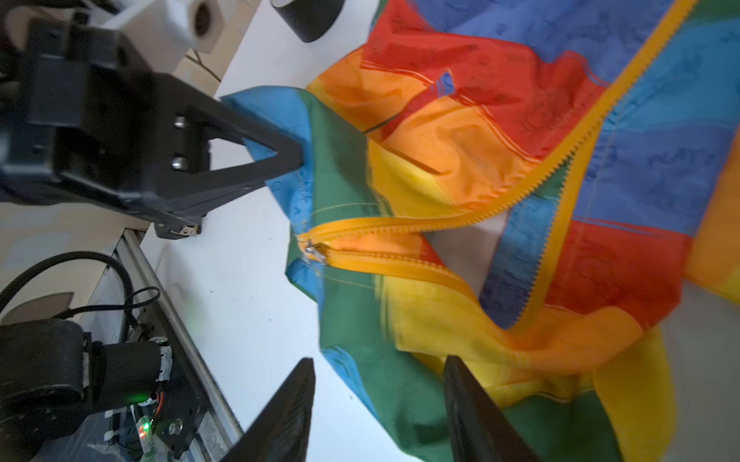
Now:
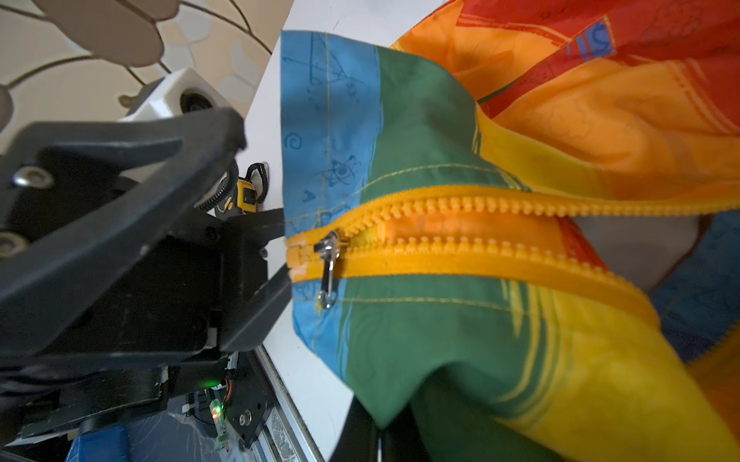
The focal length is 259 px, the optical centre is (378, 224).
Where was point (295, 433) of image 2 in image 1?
[226, 431]
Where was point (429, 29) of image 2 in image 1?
[343, 69]
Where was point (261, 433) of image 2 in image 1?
[193, 442]
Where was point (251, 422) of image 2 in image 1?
[181, 430]
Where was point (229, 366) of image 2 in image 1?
[161, 378]
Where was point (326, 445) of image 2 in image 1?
hidden
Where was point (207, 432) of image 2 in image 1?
[132, 458]
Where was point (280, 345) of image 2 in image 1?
[216, 350]
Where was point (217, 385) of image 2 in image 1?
[147, 400]
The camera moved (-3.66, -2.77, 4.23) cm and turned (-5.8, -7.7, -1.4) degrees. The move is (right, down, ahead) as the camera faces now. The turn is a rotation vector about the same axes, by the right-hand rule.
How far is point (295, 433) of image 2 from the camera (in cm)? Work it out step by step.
Same point in image 1: (226, 431)
Lens distortion: small, but non-square pixels can throw off triangulation
Depth by eye ~ 24.8 cm
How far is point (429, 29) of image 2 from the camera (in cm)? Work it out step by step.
Same point in image 1: (343, 69)
Lens distortion: small, but non-square pixels can throw off triangulation
Depth by eye ~ 18.7 cm
